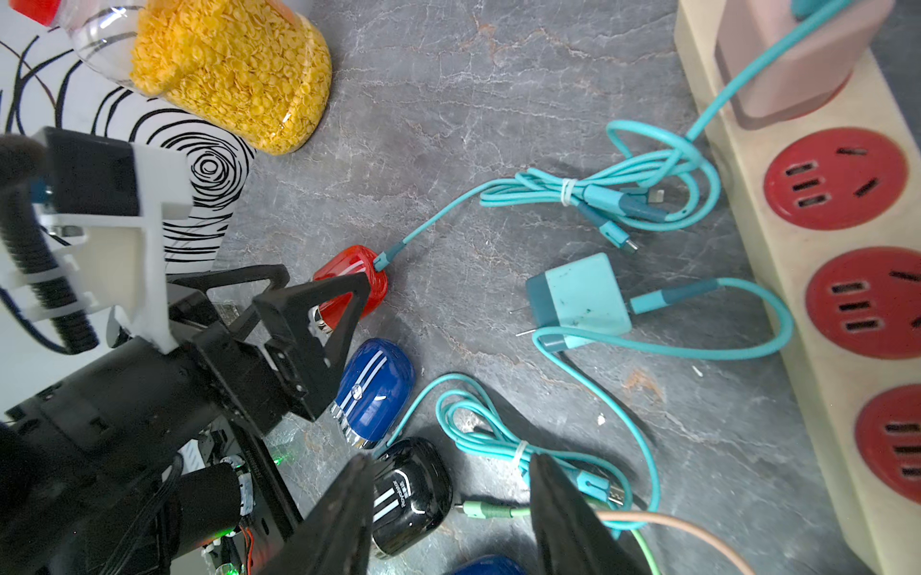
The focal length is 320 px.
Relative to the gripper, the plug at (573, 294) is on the right.
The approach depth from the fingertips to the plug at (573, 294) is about 9 centimetres.
